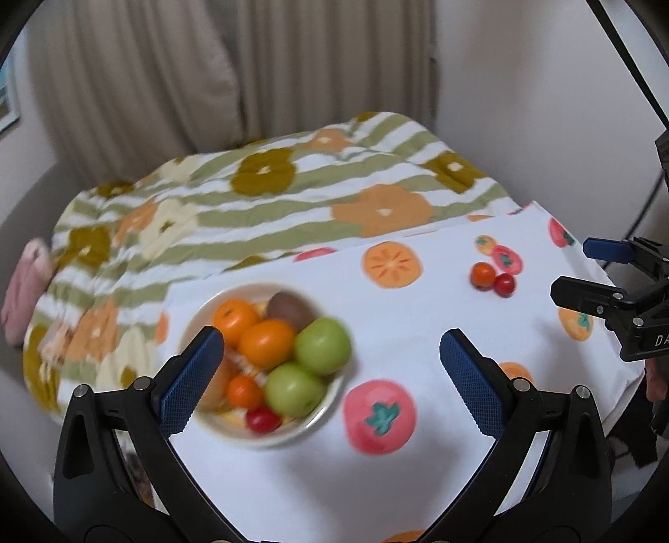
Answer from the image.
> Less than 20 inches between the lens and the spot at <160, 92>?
no
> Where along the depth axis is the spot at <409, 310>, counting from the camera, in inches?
~12.1 inches
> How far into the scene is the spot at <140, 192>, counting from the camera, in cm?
~98.0 centimetres
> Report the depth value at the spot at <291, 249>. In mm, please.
~657 millimetres
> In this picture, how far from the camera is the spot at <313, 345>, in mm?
~211 millimetres
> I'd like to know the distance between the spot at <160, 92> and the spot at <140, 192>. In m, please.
~0.499 metres
